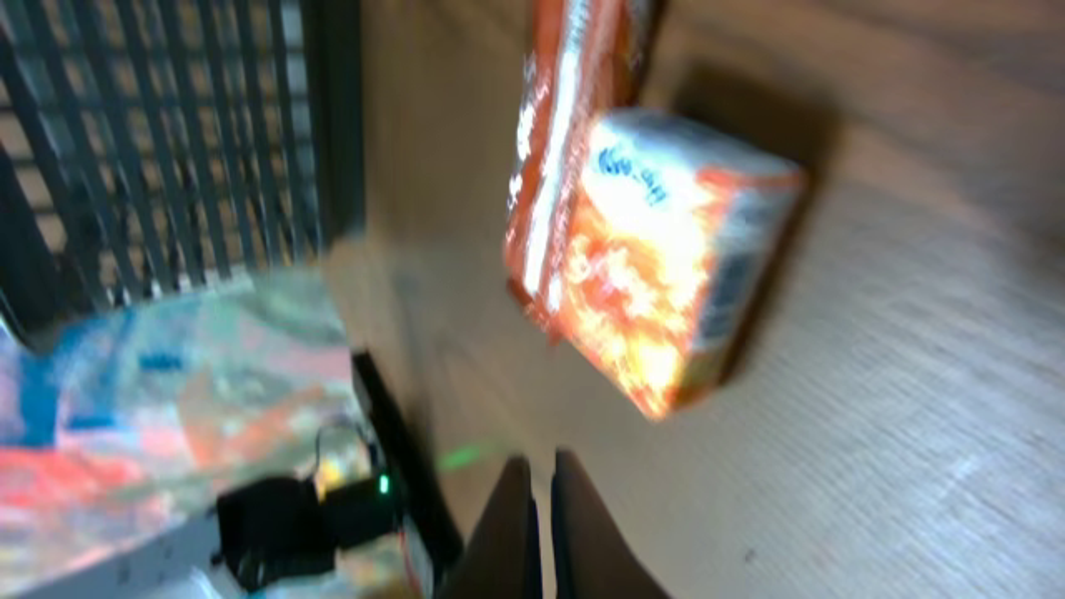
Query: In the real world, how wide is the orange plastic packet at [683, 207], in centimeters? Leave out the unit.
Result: 5.3
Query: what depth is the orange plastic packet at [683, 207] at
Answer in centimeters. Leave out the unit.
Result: 12.4
